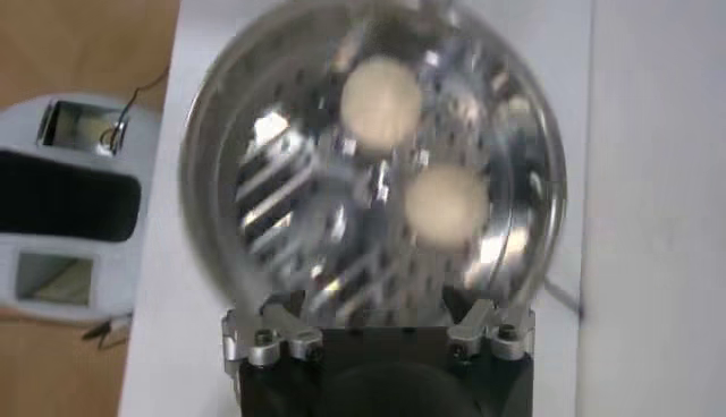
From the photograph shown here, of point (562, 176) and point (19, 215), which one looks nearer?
point (562, 176)

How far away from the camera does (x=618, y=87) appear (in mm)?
501

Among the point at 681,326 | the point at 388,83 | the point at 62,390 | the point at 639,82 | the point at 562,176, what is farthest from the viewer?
the point at 62,390

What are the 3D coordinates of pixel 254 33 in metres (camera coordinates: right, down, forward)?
(-0.083, -0.136, 0.278)

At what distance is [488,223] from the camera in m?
0.346

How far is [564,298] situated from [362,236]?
341mm

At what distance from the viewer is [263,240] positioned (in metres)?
0.336

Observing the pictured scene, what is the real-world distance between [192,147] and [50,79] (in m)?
1.297

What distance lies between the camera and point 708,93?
14.96 inches

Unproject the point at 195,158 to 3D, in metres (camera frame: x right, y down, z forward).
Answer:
(-0.127, -0.043, 0.278)

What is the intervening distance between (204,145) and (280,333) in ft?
0.640

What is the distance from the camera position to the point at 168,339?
0.456 meters

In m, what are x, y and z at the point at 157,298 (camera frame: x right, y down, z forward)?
(-0.258, 0.103, 0.459)

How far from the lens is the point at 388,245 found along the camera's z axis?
0.349m

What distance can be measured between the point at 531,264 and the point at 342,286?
162 mm

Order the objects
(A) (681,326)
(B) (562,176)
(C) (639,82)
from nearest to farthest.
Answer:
(B) (562,176)
(A) (681,326)
(C) (639,82)

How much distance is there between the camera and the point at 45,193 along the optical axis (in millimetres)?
757

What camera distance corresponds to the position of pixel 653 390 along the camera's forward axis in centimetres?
40.3

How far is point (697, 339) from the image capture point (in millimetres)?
366

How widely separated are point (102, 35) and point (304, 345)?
148.0 centimetres

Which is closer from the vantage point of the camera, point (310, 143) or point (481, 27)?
point (481, 27)

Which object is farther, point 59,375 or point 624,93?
point 59,375

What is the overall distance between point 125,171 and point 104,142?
6.75 inches
